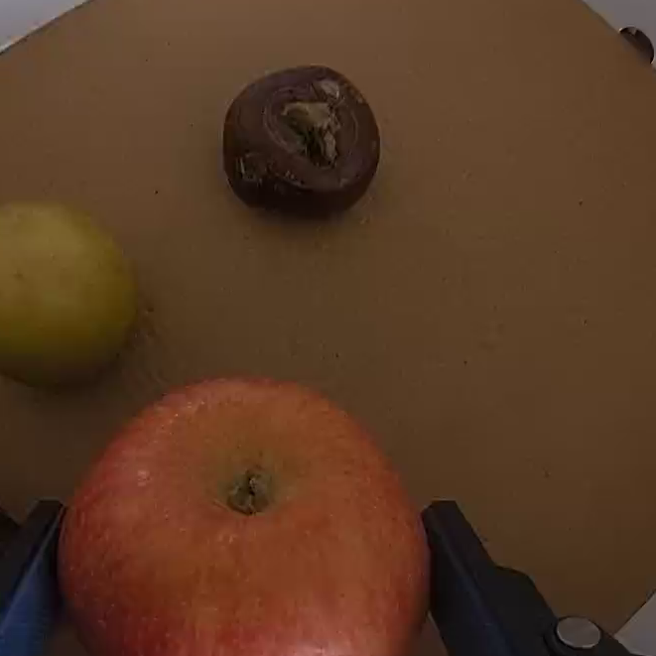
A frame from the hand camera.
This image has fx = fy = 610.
Depth comparison between the red apple @ (241, 550) and the dark fruit @ (302, 143): which is farther? Use a full sentence.
Ranking the red apple @ (241, 550) and the dark fruit @ (302, 143) by depth, the farther comes out as the dark fruit.

How wide is the dark fruit @ (302, 143) where the fingers would close on it? Round it. Use a full sentence.
The width of the dark fruit @ (302, 143) is 4 cm.

